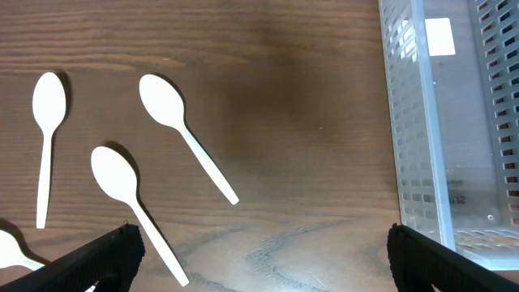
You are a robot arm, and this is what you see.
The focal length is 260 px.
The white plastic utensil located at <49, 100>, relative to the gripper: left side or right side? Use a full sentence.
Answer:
The white plastic utensil located at <49, 100> is positioned to the gripper's left.
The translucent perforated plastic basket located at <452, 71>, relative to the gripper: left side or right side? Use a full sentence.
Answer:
The translucent perforated plastic basket located at <452, 71> is positioned to the gripper's right.
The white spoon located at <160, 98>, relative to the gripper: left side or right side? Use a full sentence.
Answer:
The white spoon located at <160, 98> is positioned to the gripper's left.
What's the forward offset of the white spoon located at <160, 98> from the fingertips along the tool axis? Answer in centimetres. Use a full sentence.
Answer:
Measured along the approach axis, the fingertips are short of the white spoon located at <160, 98> by 21.6 cm.
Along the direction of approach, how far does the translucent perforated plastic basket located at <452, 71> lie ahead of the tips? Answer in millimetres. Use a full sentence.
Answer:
The remaining forward travel before the fingers are even with the translucent perforated plastic basket located at <452, 71> is 227 mm.
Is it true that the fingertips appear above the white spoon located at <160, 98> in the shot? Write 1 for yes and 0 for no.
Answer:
0.
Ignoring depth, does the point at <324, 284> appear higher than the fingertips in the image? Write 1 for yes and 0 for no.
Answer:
0.
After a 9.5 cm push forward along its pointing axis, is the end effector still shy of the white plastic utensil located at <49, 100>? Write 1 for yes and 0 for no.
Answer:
1
